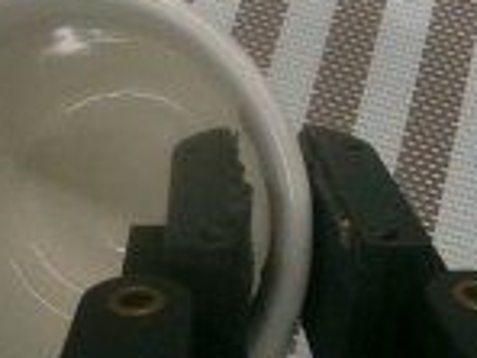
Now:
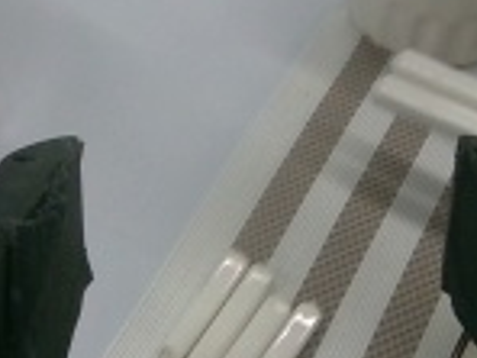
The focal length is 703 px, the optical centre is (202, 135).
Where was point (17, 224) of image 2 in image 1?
on the gripper
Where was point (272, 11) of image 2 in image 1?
out of view
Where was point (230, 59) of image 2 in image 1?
out of view
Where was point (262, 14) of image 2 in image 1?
out of view
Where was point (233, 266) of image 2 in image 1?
out of view
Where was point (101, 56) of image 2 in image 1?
out of view
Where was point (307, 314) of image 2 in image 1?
out of view
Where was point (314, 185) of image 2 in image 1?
out of view
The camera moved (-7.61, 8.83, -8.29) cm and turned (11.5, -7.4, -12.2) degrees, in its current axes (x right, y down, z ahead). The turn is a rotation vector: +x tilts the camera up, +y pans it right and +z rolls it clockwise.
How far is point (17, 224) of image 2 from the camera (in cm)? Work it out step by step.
Match in image 1: it moves with the camera, so can't triangulate
Depth by eye ≈ 7.5 cm
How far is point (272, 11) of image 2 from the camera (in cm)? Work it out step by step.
Match in image 1: out of view, so can't triangulate
Depth by eye ≈ 24.3 cm
